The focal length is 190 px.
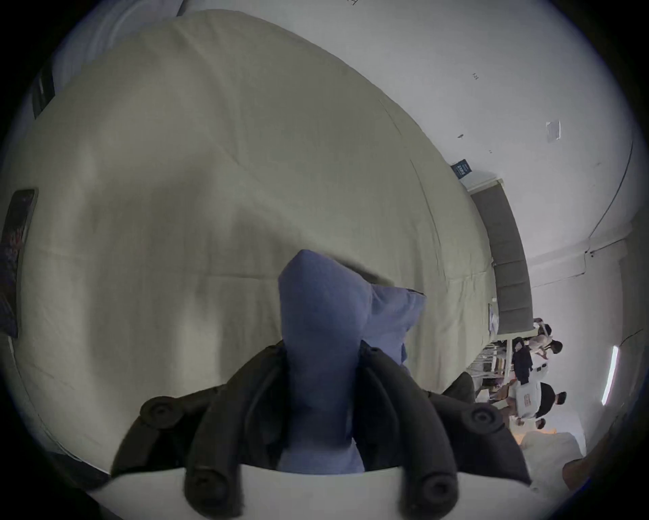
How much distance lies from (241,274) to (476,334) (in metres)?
0.863

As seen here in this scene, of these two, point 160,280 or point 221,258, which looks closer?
point 160,280

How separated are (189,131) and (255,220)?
0.125 m

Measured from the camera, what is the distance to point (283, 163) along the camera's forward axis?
0.196 meters

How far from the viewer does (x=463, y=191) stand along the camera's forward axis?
1.033 metres

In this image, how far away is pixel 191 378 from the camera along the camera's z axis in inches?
3.96

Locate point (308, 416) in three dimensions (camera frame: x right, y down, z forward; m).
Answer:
(-0.008, 0.078, 0.075)

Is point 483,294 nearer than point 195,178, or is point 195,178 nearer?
point 195,178

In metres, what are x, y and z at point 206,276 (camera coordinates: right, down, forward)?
(-0.091, 0.012, 0.128)

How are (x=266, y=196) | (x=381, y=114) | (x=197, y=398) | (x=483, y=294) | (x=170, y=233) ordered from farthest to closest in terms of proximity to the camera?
(x=483, y=294) → (x=381, y=114) → (x=266, y=196) → (x=170, y=233) → (x=197, y=398)

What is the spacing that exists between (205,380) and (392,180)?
0.410 m

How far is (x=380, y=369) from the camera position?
0.251ft

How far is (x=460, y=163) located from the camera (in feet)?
3.423

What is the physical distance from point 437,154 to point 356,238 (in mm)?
1037

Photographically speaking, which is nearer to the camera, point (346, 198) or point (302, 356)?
point (302, 356)

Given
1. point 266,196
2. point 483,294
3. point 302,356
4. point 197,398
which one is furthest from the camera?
point 483,294

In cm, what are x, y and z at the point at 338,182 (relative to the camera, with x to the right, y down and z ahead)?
(1.8, -10.4, 24.2)

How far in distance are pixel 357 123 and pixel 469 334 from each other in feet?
2.341

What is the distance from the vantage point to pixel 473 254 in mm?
717

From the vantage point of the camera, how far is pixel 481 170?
104.4 cm

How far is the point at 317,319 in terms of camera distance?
3.52 inches

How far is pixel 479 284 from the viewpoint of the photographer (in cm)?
70.1

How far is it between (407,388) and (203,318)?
13.5cm
